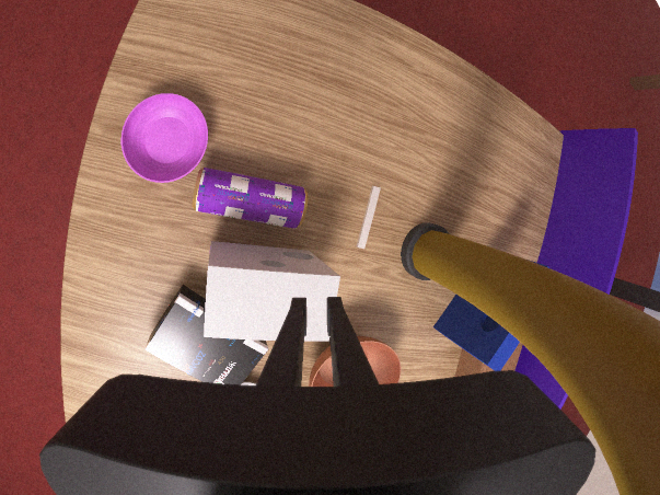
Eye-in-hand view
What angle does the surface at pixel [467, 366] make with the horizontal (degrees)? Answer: 90
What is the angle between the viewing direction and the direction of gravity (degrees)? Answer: 22
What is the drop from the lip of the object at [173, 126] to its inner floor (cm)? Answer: 2.8
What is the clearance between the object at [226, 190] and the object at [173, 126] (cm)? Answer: 0.6
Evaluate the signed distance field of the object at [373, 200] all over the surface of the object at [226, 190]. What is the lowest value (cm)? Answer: 9.8
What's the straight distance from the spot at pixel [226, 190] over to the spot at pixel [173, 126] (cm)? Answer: 11.7
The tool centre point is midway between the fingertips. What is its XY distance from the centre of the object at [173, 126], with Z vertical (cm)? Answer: 16.7
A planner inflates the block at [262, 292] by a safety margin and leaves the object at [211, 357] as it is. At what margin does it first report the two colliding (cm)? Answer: 0.5
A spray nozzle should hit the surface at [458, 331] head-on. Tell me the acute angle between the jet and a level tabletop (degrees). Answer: 0
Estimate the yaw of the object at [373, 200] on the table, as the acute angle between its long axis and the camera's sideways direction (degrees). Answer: 74
